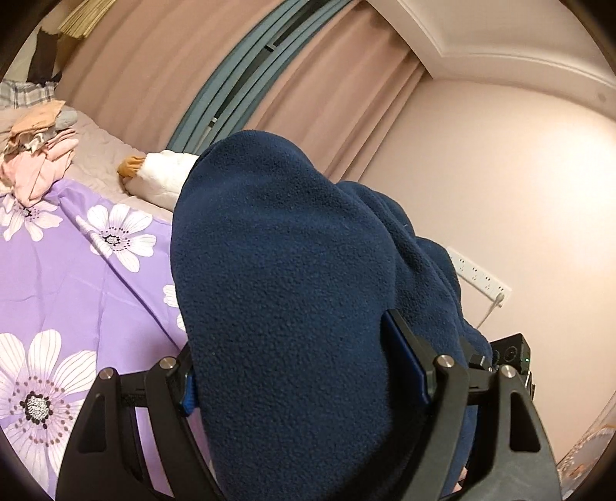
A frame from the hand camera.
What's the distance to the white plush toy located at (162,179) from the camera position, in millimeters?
558 millimeters

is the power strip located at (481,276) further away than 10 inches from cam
Yes

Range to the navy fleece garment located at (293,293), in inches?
3.2 inches

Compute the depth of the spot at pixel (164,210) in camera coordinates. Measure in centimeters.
58.5 centimeters

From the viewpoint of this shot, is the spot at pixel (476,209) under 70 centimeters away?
No

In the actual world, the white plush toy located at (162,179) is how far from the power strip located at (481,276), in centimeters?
120.2 centimeters

